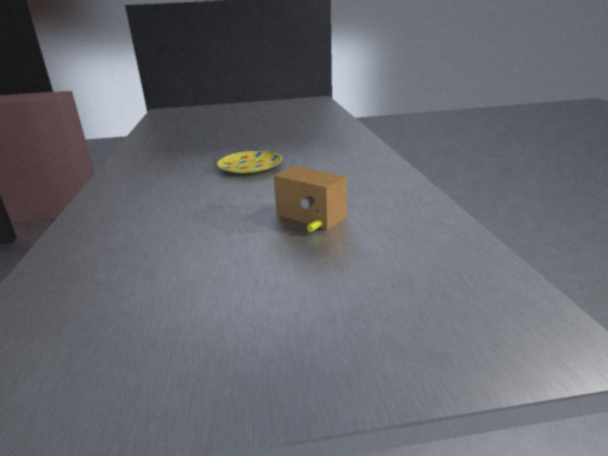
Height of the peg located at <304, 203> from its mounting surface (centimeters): 1.6 centimeters
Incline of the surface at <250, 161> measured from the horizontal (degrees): 1 deg
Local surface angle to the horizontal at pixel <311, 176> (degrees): 0 deg
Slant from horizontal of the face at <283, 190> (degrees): 90 deg
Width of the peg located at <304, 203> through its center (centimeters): 1.7 centimeters
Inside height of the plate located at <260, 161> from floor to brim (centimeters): 1.0 centimeters
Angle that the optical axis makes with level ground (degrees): 27 deg
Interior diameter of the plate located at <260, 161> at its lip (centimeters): 14.9 centimeters
